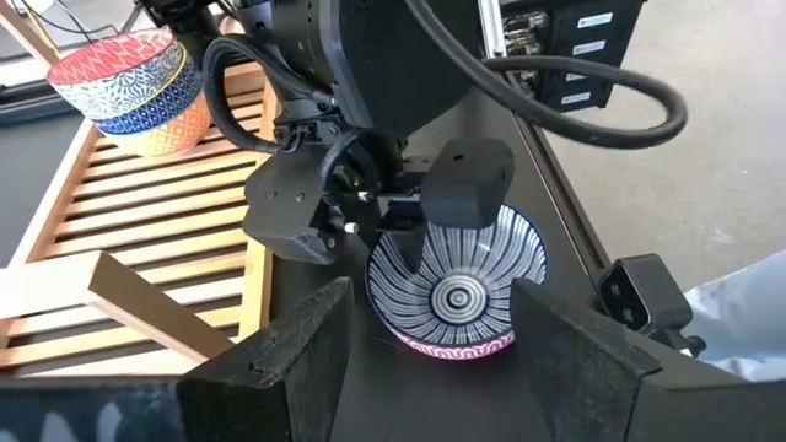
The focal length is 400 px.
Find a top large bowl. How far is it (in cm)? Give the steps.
Pixel: (118, 71)
Endpoints: (64, 97), (180, 47)
Span in pixels = √((180 − 64)² + (97 − 47)²) = 126 px
Actual span ≈ 11.1 cm
Depth = focal length × actual span ÷ span in pixels = 400 × 11.1 ÷ 126 = 35.2 cm
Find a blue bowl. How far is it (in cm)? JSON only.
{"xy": [167, 104], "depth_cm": 38.8}
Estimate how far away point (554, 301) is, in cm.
8.8
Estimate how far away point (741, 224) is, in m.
1.099
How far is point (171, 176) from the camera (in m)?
0.431
